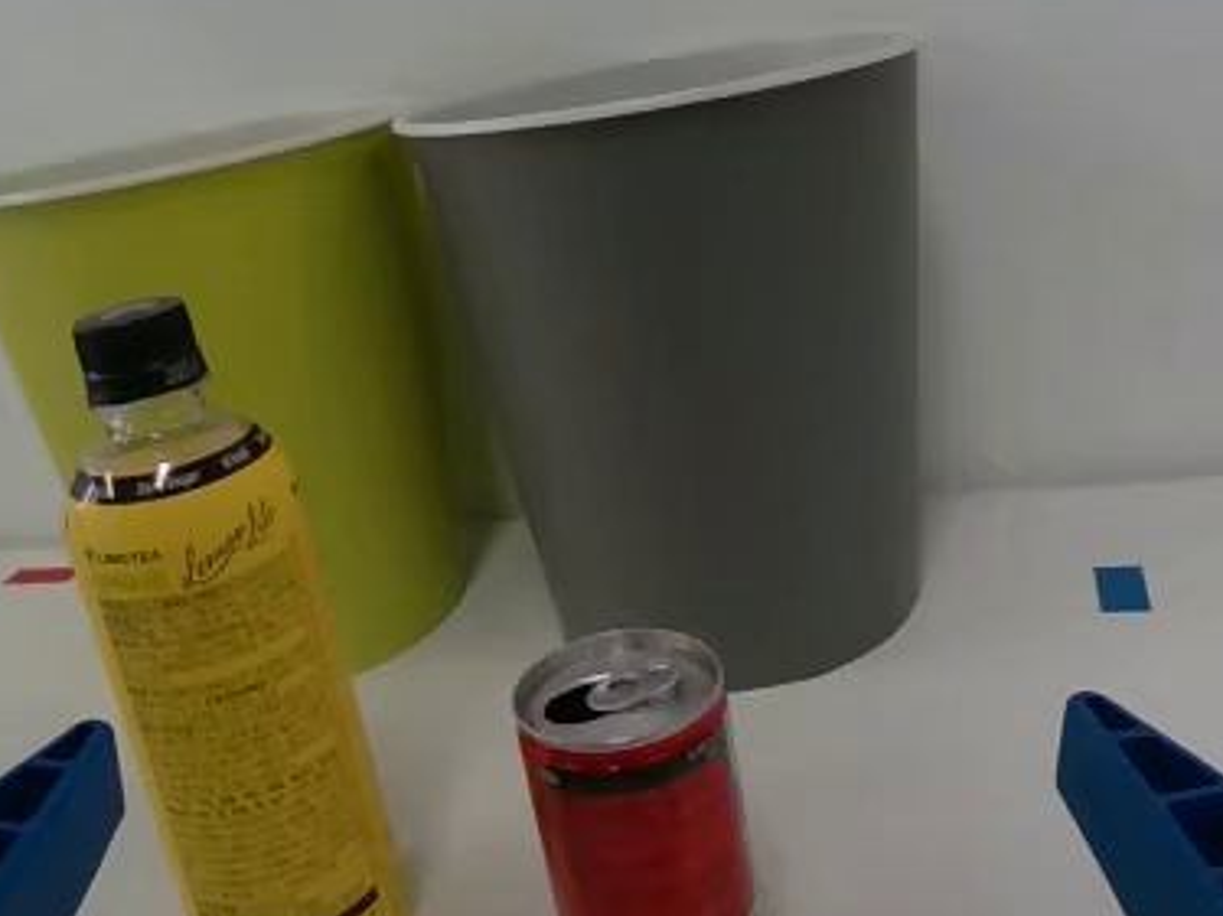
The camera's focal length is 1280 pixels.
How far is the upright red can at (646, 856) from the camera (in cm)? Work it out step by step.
Actual size ≈ 5.0 cm
Opposite edges: (549, 870), (749, 842)
Size in the image = √((749 - 549)² + (870 - 842)²) = 202 px
Distance = focal length · actual size / size in the image = 1280 · 5.0 / 202 = 31.7 cm
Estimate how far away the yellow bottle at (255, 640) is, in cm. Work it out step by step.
Actual size ≈ 6.1 cm
Opposite edges: (114, 688), (334, 615)
Size in the image = √((334 - 114)² + (688 - 615)²) = 232 px
Distance = focal length · actual size / size in the image = 1280 · 6.1 / 232 = 33.7 cm
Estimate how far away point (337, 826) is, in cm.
36.2
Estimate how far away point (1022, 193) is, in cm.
57.6
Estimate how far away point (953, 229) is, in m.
0.589
